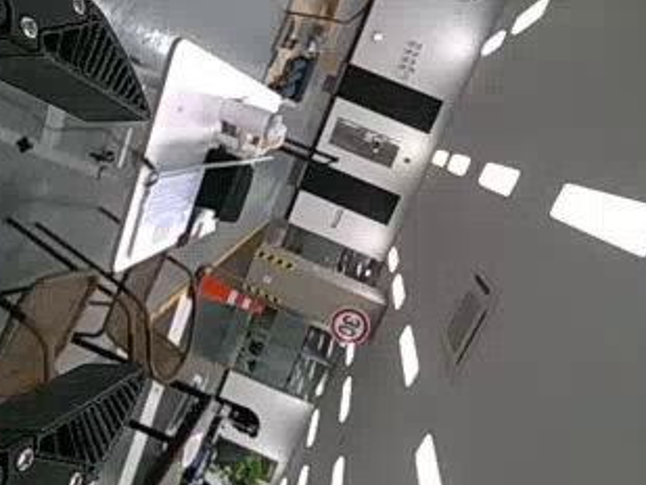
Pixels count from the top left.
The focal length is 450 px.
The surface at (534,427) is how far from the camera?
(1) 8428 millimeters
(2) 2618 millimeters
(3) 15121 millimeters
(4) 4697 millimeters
(2)

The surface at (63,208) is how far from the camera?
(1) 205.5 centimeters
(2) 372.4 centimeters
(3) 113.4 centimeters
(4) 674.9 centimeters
(1)

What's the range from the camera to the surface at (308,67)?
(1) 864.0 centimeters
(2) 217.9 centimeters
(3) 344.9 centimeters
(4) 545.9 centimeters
(4)

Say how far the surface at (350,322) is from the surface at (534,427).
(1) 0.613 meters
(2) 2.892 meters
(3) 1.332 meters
(2)

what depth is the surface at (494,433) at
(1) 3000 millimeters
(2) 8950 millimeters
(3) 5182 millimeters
(1)

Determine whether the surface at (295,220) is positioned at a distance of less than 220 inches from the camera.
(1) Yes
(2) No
(2)

